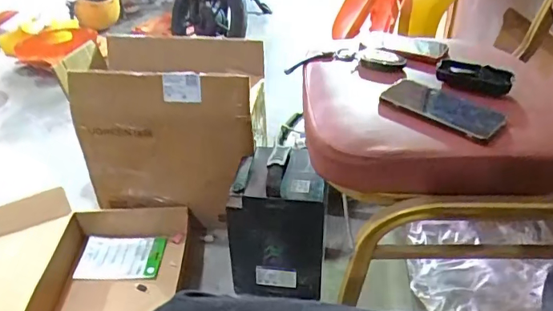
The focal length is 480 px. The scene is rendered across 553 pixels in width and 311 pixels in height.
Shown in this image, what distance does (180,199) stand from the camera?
116.6 centimetres

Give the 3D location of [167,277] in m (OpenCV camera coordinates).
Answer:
(-0.239, 0.268, 1.067)

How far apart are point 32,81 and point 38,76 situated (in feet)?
0.096

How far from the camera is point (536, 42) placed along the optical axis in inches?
34.07

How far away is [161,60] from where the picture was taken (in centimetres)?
108.7

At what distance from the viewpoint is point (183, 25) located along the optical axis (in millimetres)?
1799

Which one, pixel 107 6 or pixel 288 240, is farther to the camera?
pixel 107 6

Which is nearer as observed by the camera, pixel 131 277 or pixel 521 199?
pixel 521 199

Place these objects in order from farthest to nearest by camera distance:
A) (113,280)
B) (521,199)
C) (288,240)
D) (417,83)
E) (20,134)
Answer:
(20,134) → (113,280) → (288,240) → (417,83) → (521,199)

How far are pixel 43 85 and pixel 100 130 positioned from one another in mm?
966

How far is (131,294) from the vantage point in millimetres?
1044

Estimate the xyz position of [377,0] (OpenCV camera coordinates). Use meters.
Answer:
(0.324, -0.496, 1.529)

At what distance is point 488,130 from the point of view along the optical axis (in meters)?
0.636

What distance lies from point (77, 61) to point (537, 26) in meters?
0.893

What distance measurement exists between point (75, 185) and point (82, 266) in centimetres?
42.2

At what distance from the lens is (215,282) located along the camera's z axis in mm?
1104

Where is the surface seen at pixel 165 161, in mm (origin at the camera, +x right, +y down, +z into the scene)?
(-248, 13, 1084)

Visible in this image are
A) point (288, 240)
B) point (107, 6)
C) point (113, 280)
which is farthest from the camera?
point (107, 6)

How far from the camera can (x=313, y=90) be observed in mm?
726

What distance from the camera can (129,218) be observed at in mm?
1151

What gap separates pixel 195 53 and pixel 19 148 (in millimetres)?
895

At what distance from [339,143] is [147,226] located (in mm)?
695
